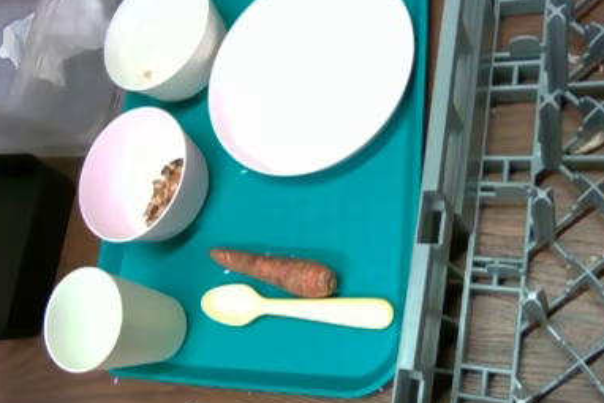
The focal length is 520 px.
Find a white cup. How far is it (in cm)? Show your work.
Position in the image: (114, 327)
Edges: (115, 277), (115, 367)
Apparent size = 367 − 277 = 90 px
Actual size ≈ 6.5 cm
Distance from the camera = focal length × actual size ÷ apparent size = 520 × 6.5 ÷ 90 = 37.6 cm
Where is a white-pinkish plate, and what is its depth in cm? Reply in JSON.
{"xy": [310, 71], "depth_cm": 43.7}
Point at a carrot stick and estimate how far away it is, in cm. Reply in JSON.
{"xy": [296, 275], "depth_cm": 38.0}
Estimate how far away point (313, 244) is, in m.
0.407
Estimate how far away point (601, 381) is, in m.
0.300
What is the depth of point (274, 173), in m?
0.411
